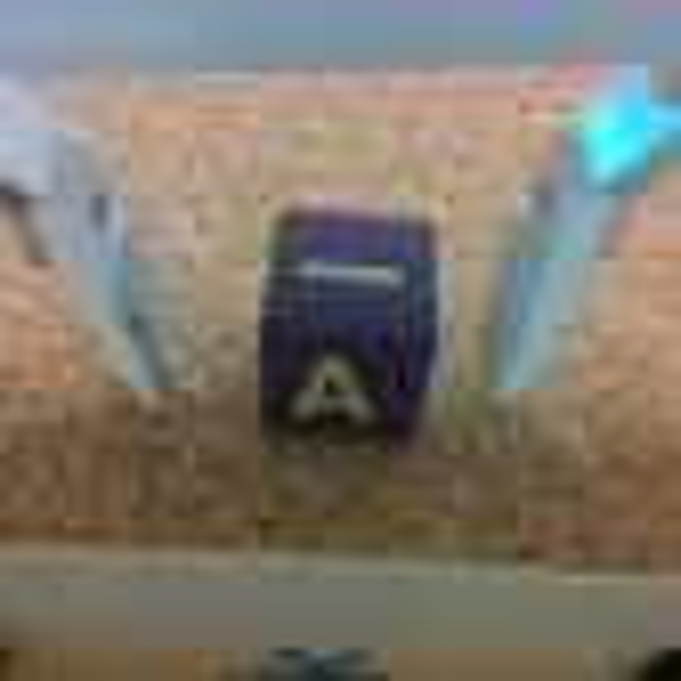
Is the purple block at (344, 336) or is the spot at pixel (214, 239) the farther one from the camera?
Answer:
the spot at pixel (214, 239)
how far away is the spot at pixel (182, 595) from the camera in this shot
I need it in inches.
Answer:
7.7 inches
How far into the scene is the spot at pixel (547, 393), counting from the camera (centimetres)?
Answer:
20.4 centimetres
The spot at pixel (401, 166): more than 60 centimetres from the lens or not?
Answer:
no
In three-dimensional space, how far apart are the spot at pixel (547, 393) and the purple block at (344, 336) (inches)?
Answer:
2.5 inches
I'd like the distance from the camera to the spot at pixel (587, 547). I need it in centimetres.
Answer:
18.1 centimetres
